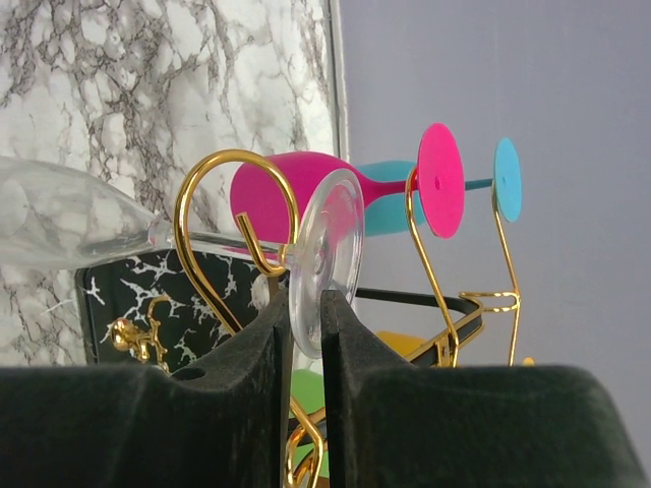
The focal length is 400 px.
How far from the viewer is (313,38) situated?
0.595 meters

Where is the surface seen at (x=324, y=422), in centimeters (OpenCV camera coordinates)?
(-0.1, 8.2, 18.5)

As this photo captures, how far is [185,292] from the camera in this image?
0.411 meters

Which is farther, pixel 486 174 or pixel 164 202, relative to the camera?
pixel 486 174

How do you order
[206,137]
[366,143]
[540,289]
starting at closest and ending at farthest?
[206,137]
[540,289]
[366,143]

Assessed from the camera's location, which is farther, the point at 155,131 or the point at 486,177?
the point at 486,177

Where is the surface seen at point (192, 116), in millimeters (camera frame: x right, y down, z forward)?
(-148, -142, 438)

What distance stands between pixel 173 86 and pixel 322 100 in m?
0.255

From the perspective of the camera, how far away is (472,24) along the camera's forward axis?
0.527 metres

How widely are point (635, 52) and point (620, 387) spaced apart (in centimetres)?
38.1

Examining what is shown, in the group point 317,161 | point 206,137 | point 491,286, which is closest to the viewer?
point 317,161

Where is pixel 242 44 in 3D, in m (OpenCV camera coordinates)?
(-0.104, -0.248, 0.490)

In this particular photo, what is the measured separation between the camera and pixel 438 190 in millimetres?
266

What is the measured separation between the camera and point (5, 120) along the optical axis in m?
0.310

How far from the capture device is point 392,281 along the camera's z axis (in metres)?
0.651

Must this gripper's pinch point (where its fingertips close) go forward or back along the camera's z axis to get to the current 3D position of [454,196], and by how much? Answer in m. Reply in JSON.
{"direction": "forward", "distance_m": 0.134}

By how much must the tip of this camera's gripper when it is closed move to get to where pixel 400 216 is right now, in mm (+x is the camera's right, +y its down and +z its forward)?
(81, -49, 259)

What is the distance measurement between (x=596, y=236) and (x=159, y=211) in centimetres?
49.6

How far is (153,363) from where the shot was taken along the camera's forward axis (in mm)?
385

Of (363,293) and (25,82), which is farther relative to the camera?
(363,293)

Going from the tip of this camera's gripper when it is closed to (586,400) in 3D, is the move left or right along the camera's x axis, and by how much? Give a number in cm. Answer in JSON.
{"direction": "right", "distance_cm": 2.8}

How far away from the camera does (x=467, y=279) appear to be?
0.572 m

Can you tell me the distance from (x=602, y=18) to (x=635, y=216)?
223mm

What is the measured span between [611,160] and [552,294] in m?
0.173

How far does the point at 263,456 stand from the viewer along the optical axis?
7.0 cm

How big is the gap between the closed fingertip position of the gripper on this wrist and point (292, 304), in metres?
0.023
